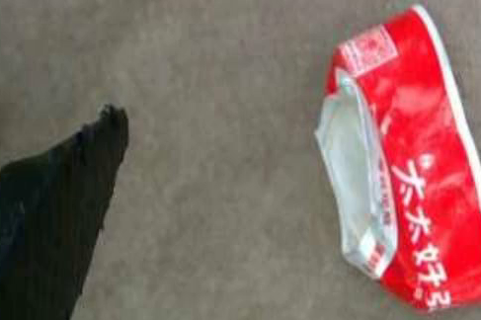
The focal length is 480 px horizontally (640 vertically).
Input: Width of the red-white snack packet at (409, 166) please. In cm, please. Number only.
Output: 10.3
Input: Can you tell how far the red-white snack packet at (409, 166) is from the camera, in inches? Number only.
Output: 13.1
